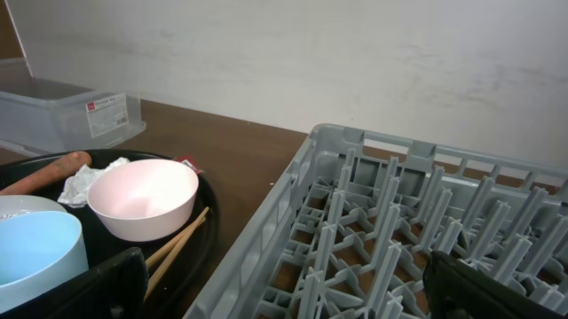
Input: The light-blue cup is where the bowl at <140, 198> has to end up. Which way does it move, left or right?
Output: left
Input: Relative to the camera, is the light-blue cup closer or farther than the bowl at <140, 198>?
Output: closer
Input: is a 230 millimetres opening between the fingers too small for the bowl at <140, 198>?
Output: no
